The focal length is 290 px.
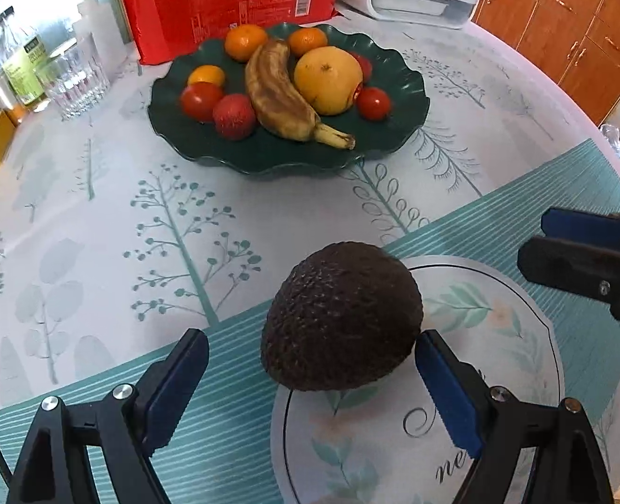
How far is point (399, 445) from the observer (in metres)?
0.122

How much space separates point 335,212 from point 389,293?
0.090 metres

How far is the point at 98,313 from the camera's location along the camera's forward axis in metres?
0.142

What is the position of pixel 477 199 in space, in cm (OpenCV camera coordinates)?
(12.8, -4.0, 19.2)

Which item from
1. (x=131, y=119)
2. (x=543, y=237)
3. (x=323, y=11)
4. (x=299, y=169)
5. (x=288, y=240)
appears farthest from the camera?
(x=323, y=11)

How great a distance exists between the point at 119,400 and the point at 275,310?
0.066 m

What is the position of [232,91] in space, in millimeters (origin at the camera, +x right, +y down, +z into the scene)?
(-68, -141, 220)

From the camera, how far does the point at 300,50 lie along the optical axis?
23.5 centimetres

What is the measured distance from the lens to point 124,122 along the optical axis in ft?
0.710

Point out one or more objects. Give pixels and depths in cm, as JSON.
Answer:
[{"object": "tree-print worktop", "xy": [76, 228], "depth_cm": 16.6}, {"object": "avocado", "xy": [342, 317], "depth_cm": 9.7}, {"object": "green fruit plate", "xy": [404, 125], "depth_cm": 19.5}]

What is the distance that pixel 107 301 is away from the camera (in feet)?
0.479

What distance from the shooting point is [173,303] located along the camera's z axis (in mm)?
149

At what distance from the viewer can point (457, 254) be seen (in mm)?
171

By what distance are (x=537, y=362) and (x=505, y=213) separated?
11.6 cm

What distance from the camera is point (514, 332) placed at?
0.490 ft

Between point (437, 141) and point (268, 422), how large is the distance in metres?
0.239

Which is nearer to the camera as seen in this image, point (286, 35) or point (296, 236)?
point (296, 236)

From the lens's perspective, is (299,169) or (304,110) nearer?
(304,110)
